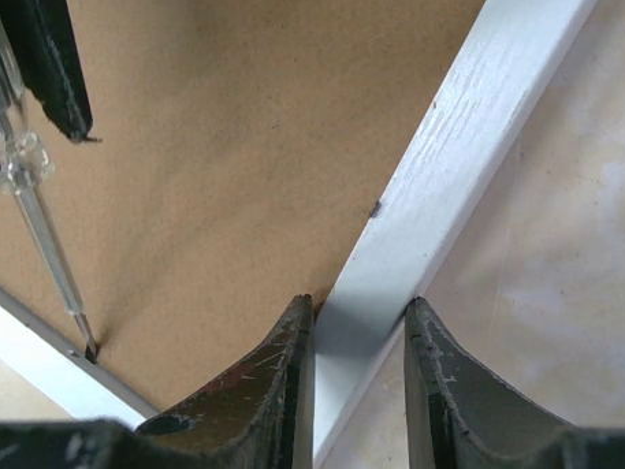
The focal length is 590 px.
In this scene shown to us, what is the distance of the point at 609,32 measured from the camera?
0.428 feet

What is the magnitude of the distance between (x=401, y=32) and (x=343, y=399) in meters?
0.09

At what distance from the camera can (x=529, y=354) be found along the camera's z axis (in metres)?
0.15

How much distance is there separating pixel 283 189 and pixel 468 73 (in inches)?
2.12

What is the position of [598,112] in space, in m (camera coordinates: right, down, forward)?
(0.069, -0.029, 0.134)

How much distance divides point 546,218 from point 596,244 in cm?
1.4

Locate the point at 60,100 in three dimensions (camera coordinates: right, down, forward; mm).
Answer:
(-49, -27, 123)

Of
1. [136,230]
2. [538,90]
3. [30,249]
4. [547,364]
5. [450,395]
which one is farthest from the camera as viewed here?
[30,249]

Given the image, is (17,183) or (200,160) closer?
(17,183)

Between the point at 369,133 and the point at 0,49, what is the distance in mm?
74

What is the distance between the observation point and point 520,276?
149 millimetres

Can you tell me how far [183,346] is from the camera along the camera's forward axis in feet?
0.57

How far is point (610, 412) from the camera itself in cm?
14.5

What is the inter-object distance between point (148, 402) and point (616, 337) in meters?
0.13

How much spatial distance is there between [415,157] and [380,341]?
0.04m

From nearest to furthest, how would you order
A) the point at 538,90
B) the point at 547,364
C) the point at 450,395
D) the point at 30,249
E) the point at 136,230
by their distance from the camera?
the point at 450,395 → the point at 538,90 → the point at 547,364 → the point at 136,230 → the point at 30,249

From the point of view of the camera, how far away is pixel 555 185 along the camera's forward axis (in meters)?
0.14

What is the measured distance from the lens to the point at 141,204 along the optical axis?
0.17 meters

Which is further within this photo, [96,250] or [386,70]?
[96,250]

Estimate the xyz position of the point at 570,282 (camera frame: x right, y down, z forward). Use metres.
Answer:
(0.066, 0.012, 0.144)

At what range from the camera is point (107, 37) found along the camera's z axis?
166 mm

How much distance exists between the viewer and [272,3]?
0.14 m

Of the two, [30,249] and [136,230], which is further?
[30,249]
